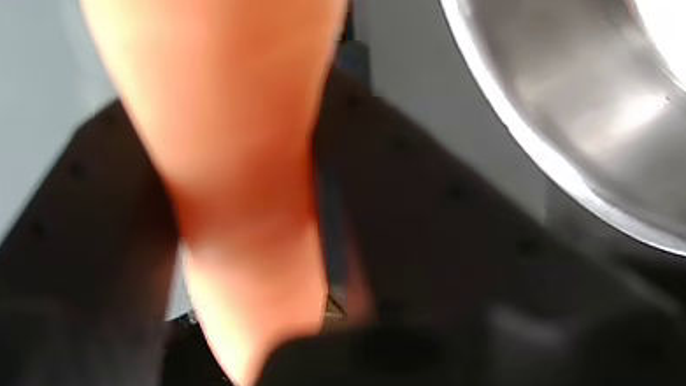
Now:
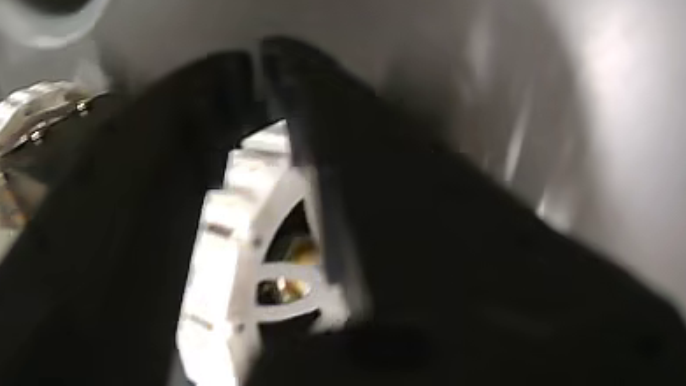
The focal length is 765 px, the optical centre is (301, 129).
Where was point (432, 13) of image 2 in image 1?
out of view
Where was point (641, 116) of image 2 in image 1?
out of view
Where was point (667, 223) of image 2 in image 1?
out of view
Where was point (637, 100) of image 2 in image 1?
out of view
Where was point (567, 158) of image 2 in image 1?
out of view
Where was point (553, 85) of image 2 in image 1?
out of view
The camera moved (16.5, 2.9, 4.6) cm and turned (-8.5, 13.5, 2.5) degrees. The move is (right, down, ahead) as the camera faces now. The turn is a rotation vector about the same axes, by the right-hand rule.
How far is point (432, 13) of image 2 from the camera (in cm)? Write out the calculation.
Match in image 1: out of view, so can't triangulate
Depth by eye: about 24.5 cm
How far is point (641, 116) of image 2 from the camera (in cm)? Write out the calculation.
Match in image 1: out of view, so can't triangulate
Depth by eye: about 20.4 cm
